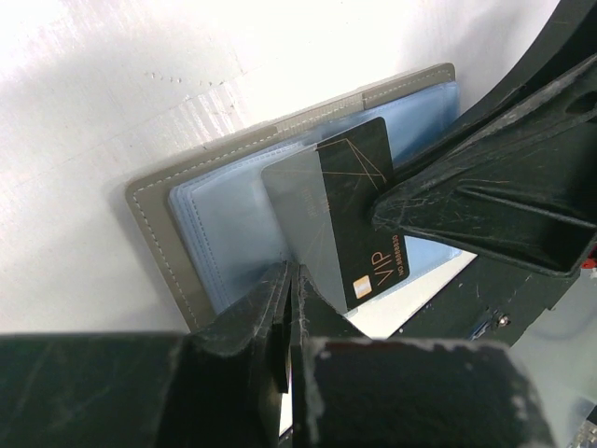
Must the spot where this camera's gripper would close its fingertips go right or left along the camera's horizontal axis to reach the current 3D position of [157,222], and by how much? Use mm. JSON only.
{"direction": "left", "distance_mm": 45}

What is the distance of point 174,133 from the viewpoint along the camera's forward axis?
0.120 metres

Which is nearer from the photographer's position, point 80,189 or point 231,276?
point 80,189

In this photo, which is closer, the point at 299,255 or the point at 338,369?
the point at 338,369

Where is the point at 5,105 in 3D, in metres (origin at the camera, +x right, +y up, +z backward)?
(-0.080, 0.033, -0.096)

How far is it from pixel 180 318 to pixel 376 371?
0.421 ft

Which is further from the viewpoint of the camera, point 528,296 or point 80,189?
point 528,296

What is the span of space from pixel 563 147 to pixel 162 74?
0.453ft

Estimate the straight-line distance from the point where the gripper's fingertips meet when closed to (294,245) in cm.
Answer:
0.8

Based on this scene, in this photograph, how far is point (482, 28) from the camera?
18.1 centimetres

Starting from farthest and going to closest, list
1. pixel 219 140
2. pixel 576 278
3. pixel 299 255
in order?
pixel 576 278 → pixel 299 255 → pixel 219 140

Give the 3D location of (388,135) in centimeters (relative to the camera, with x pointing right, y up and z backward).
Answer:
(3.7, 3.9, -15.6)

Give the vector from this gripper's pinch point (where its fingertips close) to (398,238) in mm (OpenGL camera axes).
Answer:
(51, 10, -24)

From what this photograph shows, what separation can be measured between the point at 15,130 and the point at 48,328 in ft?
0.211

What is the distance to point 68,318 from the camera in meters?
0.122

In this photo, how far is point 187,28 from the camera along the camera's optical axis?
11.2cm

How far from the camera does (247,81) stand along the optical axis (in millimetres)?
127

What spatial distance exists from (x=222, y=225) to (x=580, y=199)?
13.3cm

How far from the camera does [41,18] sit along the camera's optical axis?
0.095 meters

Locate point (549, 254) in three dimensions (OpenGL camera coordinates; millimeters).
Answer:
(99, -11, -142)

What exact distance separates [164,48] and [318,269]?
0.334 ft

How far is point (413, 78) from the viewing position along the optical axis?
0.533ft

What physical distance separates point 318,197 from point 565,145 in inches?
3.54

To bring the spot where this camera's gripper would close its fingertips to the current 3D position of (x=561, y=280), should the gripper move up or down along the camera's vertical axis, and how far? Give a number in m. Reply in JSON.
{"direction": "down", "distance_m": 0.035}

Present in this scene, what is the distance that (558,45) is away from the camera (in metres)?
0.141

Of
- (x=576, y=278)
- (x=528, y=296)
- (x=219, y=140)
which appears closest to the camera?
(x=219, y=140)

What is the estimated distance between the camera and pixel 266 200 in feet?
0.451
